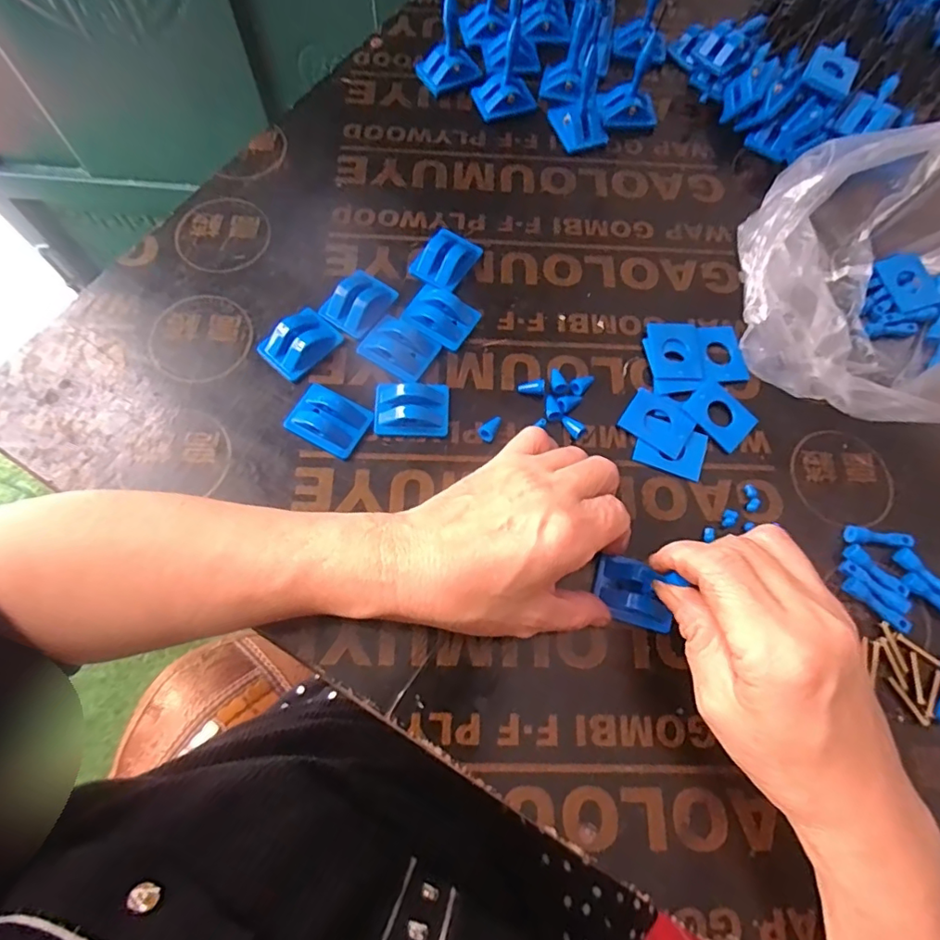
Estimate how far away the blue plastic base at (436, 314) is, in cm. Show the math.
Edge pixels: (414, 296), (469, 335)
Actual size ≈ 4.4 cm
Size in the image = √((469 - 414)² + (335 - 296)²) = 67 px
Focal length ≈ 530 px
Distance = focal length × actual size / size in the image = 530 × 4.4 / 67 = 34.8 cm
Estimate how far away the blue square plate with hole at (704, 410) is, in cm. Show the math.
Edge pixels: (692, 392), (744, 439)
Actual size ≈ 4.4 cm
Size in the image = √((744 - 692)² + (439 - 392)²) = 70 px
Distance = focal length × actual size / size in the image = 530 × 4.4 / 70 = 33.3 cm
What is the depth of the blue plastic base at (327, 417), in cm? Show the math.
Edge pixels: (297, 402), (362, 438)
Actual size ≈ 4.5 cm
Size in the image = √((362 - 297)² + (438 - 402)²) = 74 px
Distance = focal length × actual size / size in the image = 530 × 4.5 / 74 = 32.2 cm
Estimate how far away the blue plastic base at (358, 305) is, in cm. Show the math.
Edge pixels: (377, 279), (339, 330)
Actual size ≈ 4.2 cm
Size in the image = √((377 - 339)² + (330 - 279)²) = 64 px
Distance = focal length × actual size / size in the image = 530 × 4.2 / 64 = 34.8 cm
